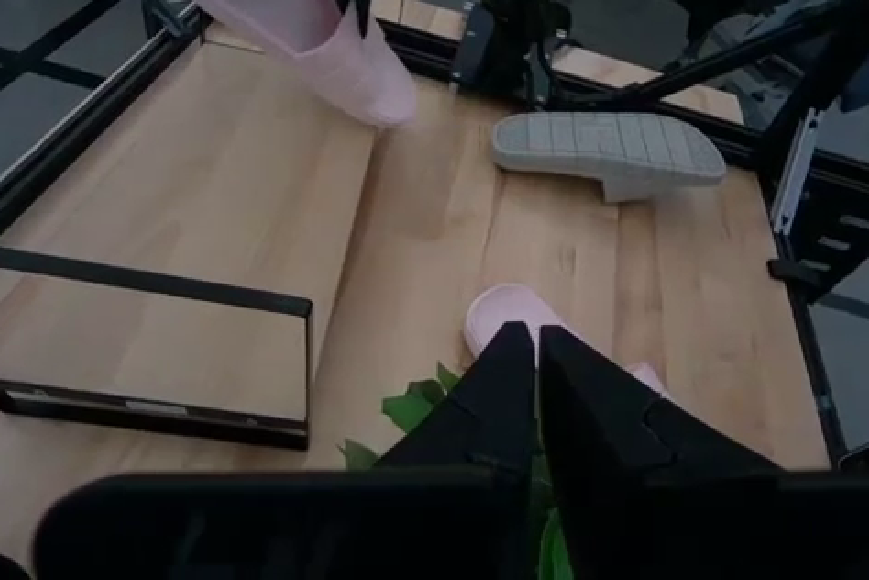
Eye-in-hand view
The maximum extent of the grey slide at x=648, y=155 is roughly 25.1 cm.
The width across the grey slide at x=648, y=155 works out to 10.3 cm.
In this photo, of the pink slide at x=268, y=0 and the grey slide at x=648, y=155, the more distant one is the grey slide.
